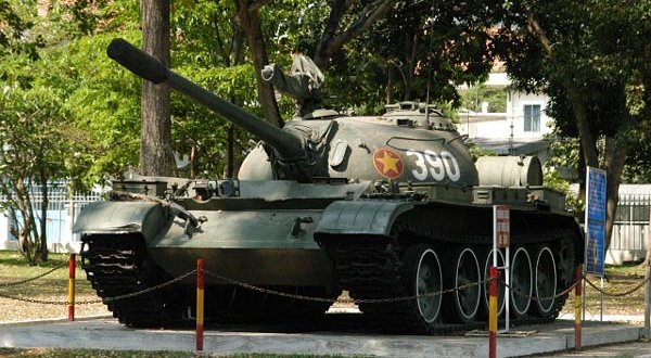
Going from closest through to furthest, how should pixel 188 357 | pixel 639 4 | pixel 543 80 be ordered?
1. pixel 188 357
2. pixel 639 4
3. pixel 543 80

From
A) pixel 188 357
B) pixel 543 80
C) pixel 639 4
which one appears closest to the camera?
pixel 188 357

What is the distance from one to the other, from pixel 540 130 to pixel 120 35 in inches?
1525

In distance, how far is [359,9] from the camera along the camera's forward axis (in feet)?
116

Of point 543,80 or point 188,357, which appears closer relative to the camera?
point 188,357

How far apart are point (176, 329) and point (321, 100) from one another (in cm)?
378

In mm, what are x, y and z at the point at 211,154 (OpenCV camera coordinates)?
(-2953, -630, 38750)

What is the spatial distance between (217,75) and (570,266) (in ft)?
39.5

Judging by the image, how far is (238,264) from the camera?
17359 millimetres

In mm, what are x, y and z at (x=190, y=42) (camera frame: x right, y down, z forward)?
(-3173, -3198, 35281)

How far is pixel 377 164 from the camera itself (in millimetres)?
18469

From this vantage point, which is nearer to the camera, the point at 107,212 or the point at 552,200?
the point at 107,212

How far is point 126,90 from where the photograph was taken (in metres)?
33.5

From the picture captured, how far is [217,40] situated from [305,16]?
2212mm

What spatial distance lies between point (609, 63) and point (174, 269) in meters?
15.4

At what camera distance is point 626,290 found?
3038cm

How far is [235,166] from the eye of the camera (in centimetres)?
3659

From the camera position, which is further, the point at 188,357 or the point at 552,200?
the point at 552,200

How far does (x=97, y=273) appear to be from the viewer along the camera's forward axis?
1775cm

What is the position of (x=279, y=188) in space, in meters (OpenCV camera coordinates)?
(-0.54, 0.11, 17.66)

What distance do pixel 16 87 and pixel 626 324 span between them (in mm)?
21395

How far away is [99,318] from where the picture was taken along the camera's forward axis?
20875 mm

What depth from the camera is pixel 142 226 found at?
17250 mm
